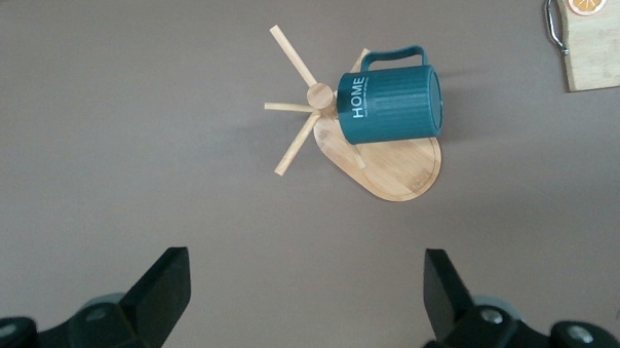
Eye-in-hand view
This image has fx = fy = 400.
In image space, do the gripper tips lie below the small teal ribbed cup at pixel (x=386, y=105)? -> Yes.
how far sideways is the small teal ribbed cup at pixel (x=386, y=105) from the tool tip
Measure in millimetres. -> Something like 65 millimetres to the right.
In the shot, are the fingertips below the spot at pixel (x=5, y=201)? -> Yes.
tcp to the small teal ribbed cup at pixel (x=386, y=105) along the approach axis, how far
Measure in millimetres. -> Roughly 242 millimetres.
